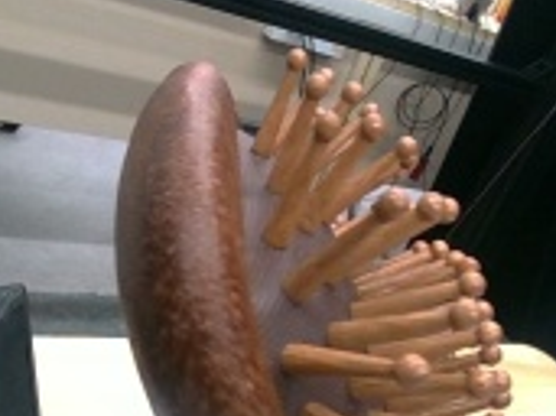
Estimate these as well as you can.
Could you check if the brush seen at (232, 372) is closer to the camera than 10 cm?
Yes

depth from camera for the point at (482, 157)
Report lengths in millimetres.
1402 mm

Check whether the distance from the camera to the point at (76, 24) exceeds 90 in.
No

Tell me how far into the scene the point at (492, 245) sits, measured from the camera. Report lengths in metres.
1.409 m

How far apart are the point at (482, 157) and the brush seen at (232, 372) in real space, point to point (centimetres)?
140.8 cm

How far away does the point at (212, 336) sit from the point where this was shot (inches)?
2.3 in

